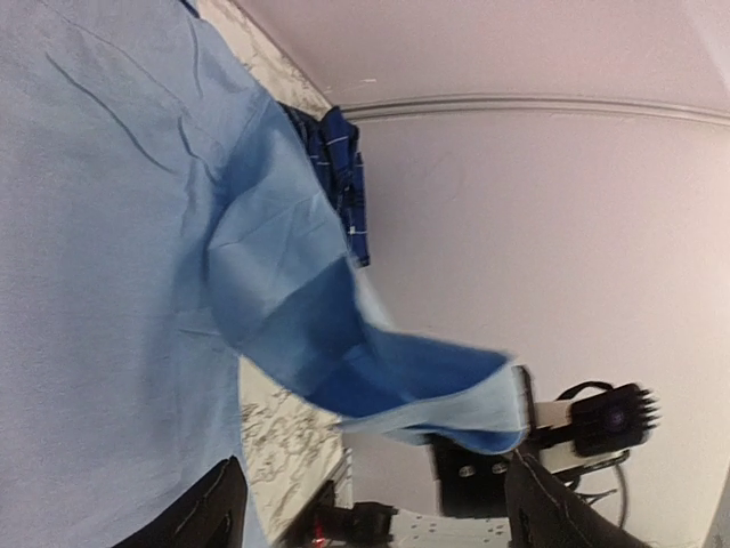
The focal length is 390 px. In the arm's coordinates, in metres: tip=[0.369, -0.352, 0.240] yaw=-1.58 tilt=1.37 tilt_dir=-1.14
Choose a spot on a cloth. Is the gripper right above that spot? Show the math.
Cloth: pixel (173, 244)
Spot straight below the gripper: left of the image
Gap right in the image: about 0.172 m
Gap up in the image: about 0.090 m
Image right, in the arm's axes = (cos(yaw), sin(yaw)) = (cos(-1.58), sin(-1.58)) = (-0.009, -1.000)
Image up, in the arm's axes = (-sin(yaw), cos(yaw)) = (1.000, -0.009)
Move = gap right * image right + gap up * image up = 0.172 * (-0.009, -1.000) + 0.090 * (1.000, -0.009) = (0.088, -0.173) m
Goal = tip + move = (0.369, -0.352) + (0.088, -0.173) = (0.457, -0.525) m
Distance to move = sqrt(0.088^2 + (-0.173)^2) = 0.194 m
Lined up (within 0.02 m)? 0.194 >= 0.02, so no
